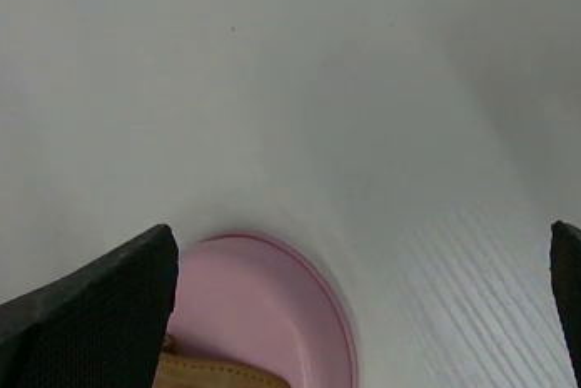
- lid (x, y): (256, 370)
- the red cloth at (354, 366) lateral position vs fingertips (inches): Red cloth not visible.
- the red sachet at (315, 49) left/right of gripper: No red sachet in view.
